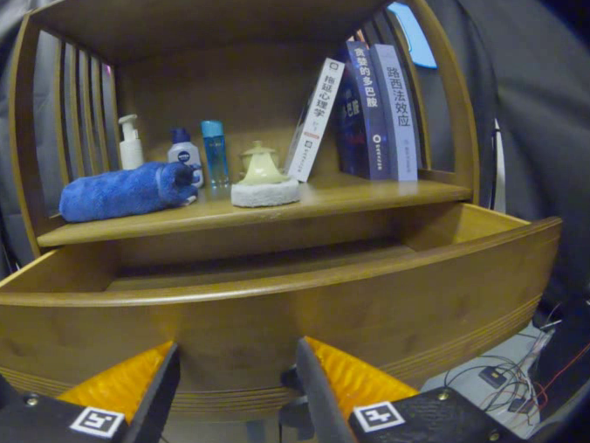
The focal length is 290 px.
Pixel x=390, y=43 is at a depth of 0.375 m.
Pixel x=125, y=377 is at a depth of 0.085 m.
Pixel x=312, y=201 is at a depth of 0.300 m.
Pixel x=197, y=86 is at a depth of 0.523 m.
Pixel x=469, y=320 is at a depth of 0.167 m.
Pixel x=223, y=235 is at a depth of 0.423 m.
